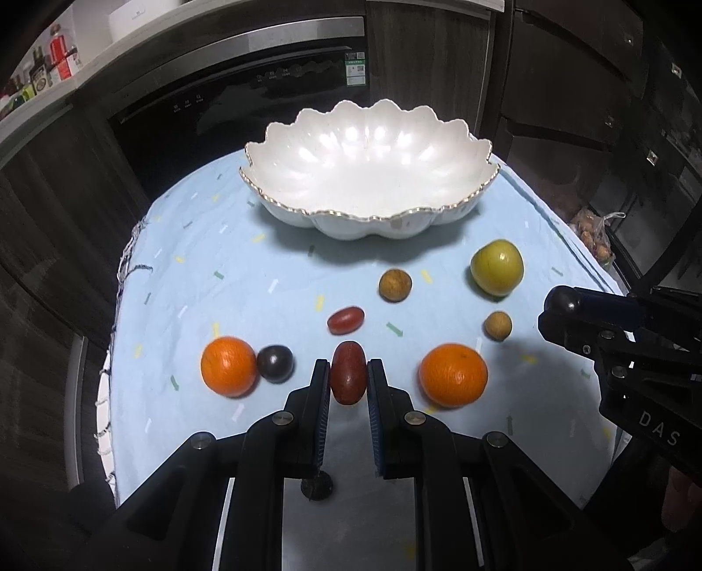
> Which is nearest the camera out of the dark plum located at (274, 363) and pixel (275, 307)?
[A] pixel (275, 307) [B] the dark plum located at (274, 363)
B
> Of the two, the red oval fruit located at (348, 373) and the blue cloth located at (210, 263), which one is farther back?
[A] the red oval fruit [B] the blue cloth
B
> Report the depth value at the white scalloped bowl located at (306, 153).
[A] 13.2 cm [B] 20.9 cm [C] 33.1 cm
C
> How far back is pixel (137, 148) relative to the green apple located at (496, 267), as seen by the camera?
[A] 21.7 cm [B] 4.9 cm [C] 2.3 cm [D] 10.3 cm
A
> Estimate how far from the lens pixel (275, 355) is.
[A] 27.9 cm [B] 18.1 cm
B
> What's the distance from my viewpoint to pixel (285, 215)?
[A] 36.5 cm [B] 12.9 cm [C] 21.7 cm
C
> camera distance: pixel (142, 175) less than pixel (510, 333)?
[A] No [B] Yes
A
